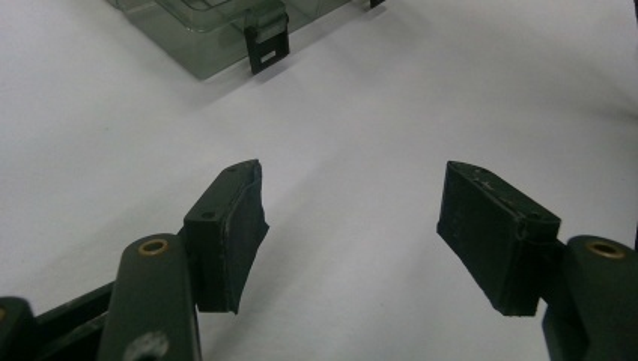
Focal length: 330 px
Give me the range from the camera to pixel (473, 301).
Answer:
about 0.150 m
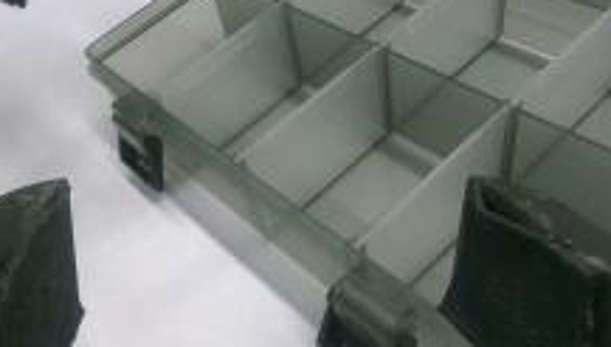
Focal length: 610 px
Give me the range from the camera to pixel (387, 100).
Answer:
about 0.225 m
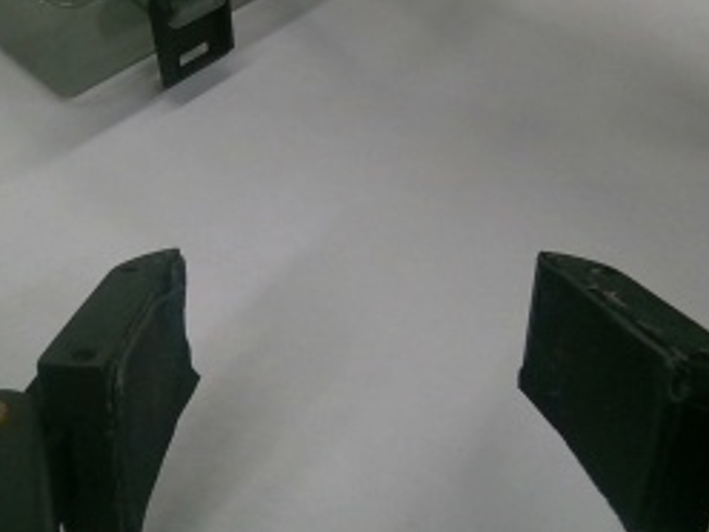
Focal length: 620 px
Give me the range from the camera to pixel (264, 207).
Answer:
about 0.170 m
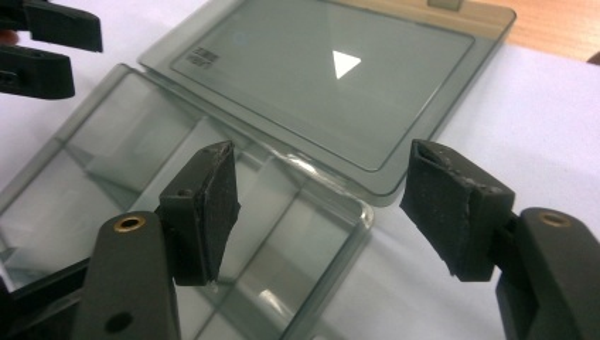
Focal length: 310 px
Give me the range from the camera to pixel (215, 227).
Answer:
about 0.081 m
